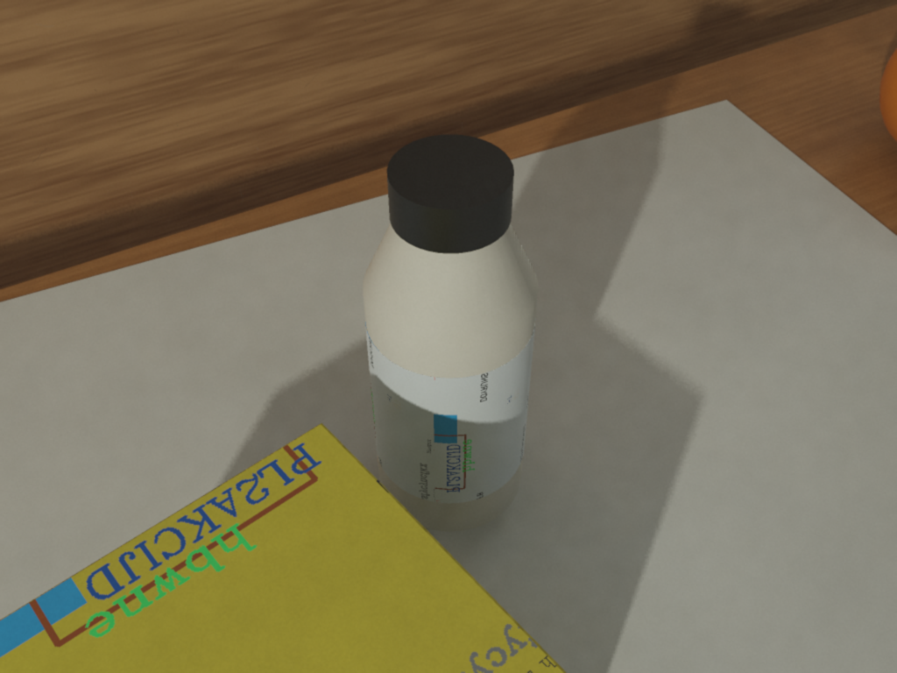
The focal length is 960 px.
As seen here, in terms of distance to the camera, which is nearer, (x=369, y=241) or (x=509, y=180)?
(x=509, y=180)

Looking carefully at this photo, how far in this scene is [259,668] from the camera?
0.186 metres

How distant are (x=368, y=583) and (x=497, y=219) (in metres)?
0.087

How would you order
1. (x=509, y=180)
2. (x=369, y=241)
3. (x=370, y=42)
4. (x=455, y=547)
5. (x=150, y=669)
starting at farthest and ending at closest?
(x=370, y=42) → (x=369, y=241) → (x=455, y=547) → (x=509, y=180) → (x=150, y=669)

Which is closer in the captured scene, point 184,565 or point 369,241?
point 184,565

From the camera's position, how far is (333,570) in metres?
0.201

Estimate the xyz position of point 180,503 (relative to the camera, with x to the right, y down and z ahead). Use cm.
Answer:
(-8.4, 5.2, 30.0)

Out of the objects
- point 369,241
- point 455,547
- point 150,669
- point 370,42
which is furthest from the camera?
point 370,42

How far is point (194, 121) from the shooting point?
0.684m

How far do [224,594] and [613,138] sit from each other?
12.16 inches

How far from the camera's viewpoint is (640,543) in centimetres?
28.9

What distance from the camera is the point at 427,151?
231 mm

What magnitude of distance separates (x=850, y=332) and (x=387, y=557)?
22.5cm

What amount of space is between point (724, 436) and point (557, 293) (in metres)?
0.086

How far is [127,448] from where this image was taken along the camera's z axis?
31.5 centimetres

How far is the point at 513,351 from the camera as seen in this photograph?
0.246 meters

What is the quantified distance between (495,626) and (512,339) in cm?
7.7

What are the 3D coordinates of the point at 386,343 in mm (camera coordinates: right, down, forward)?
(-16, 2, 244)

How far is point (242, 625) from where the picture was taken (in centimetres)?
19.2

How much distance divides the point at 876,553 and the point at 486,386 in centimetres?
13.5

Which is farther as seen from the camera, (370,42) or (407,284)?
(370,42)

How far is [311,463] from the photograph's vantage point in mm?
220

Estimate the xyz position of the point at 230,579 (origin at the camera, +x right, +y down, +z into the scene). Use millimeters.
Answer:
(-45, 51, 199)
